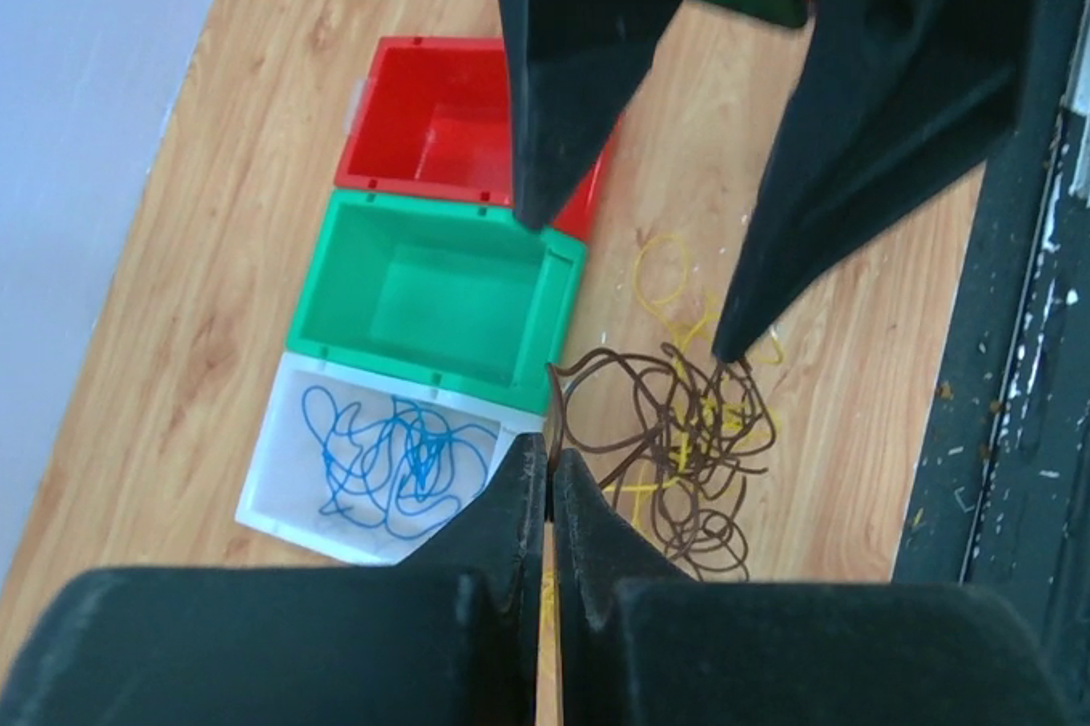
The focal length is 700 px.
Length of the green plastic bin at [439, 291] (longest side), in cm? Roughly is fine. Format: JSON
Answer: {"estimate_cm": 18}
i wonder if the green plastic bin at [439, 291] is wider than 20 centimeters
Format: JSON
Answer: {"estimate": false}
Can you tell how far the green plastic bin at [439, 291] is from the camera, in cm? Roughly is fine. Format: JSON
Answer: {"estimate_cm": 54}
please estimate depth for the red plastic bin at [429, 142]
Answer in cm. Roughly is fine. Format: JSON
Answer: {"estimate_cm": 57}
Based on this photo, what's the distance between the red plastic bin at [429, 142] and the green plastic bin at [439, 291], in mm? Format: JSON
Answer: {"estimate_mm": 129}
